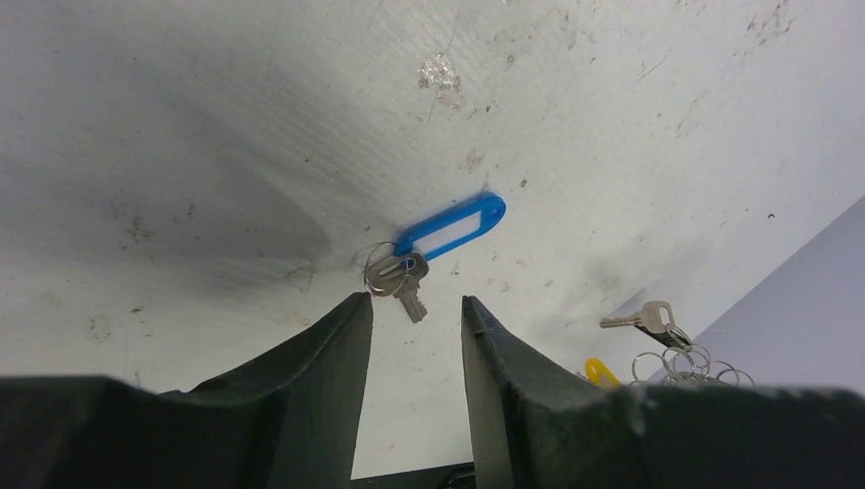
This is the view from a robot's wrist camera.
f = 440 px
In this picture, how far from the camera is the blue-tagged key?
~17.7 centimeters.
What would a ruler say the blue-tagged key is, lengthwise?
~5.0 centimeters.
